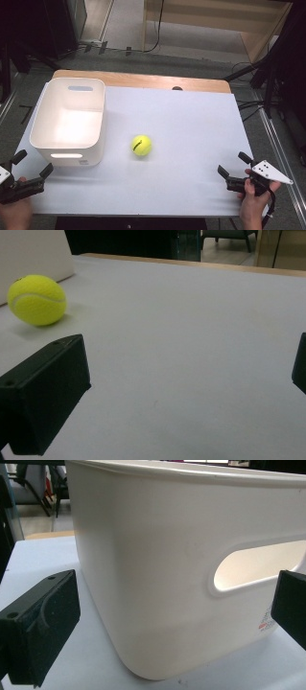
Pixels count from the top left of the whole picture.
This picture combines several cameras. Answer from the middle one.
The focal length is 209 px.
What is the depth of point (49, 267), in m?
0.407
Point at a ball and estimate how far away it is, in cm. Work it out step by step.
Pixel: (37, 300)
Endpoints: (37, 274), (37, 325)
Apparent span = 325 - 274 = 51 px
True span: about 6.5 cm
Distance from the camera = focal length * true span / apparent span = 209 * 6.5 / 51 = 26.6 cm
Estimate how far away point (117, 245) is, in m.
1.284
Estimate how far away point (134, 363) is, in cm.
21.1
